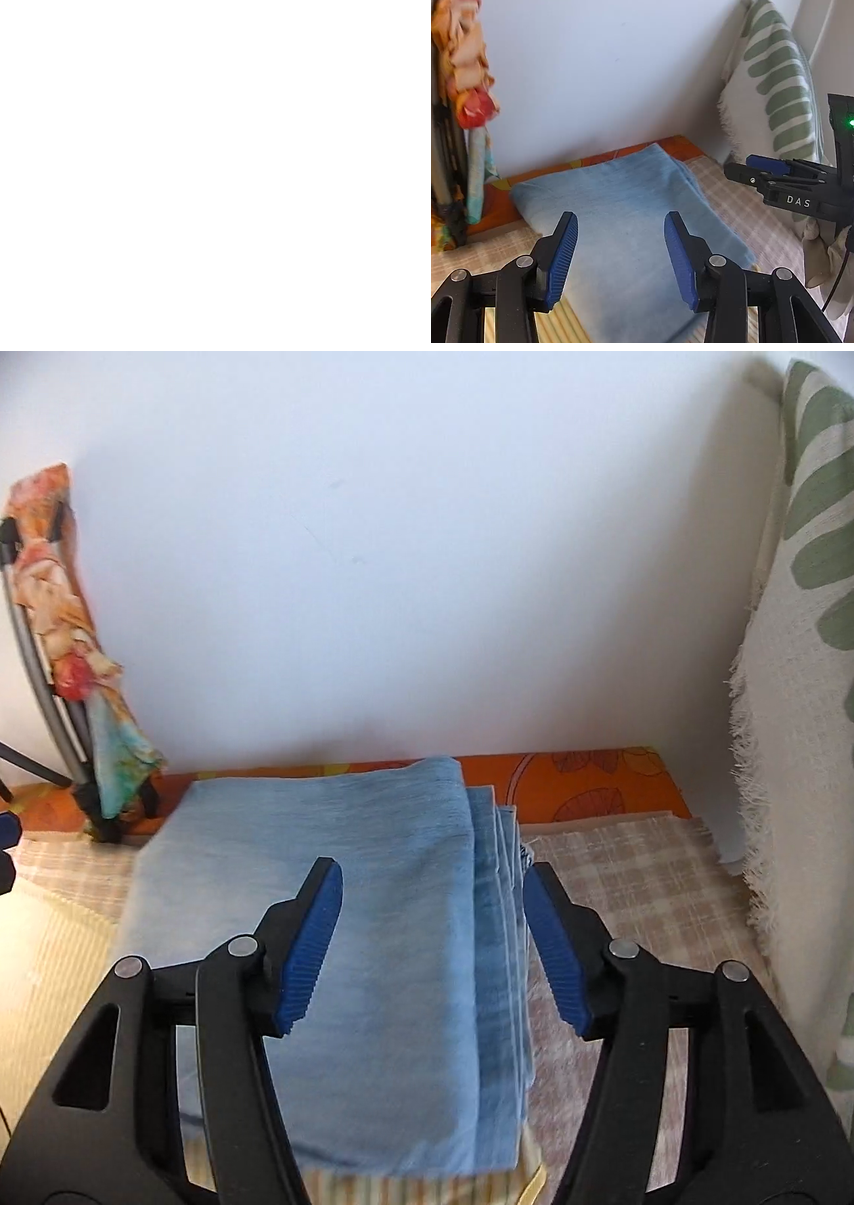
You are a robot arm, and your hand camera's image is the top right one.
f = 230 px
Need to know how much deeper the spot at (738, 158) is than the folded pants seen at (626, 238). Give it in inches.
9.8 in
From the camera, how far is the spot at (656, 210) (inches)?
11.1 in
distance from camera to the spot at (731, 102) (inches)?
18.2 in
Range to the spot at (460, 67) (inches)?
4.3 in
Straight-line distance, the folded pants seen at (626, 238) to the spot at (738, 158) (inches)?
14.0 in
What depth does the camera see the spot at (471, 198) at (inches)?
6.8 in
